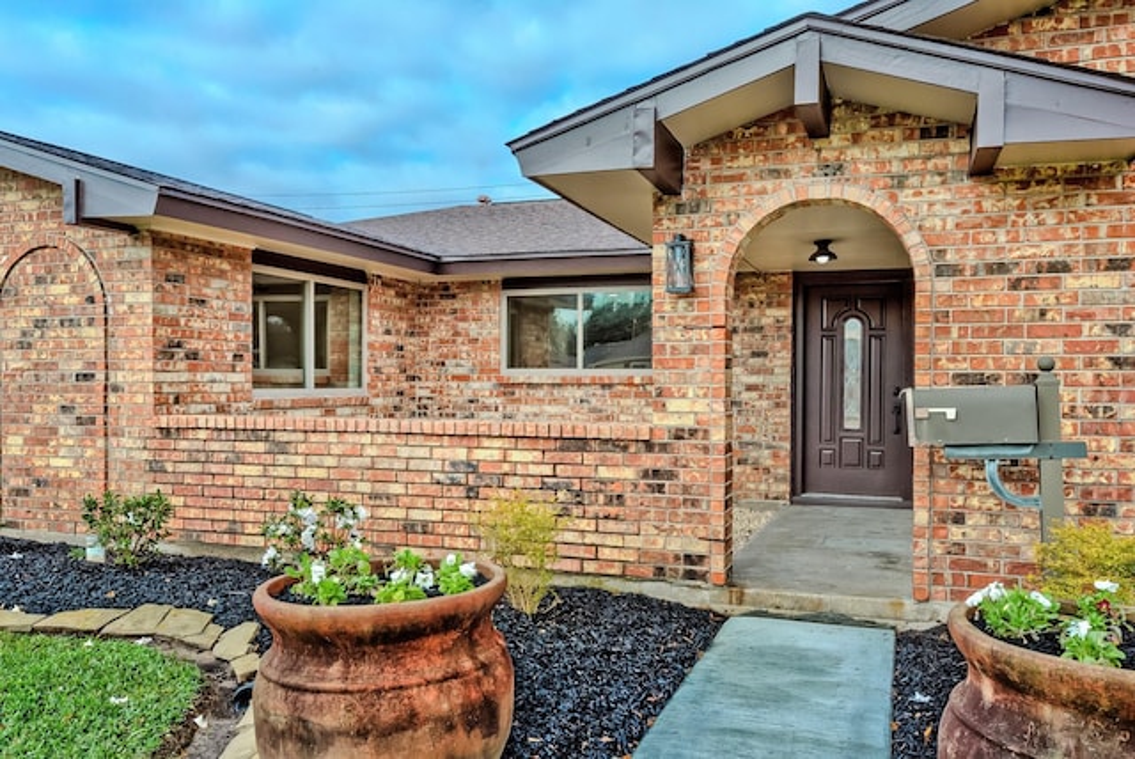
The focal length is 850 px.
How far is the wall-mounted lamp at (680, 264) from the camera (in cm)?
507.0
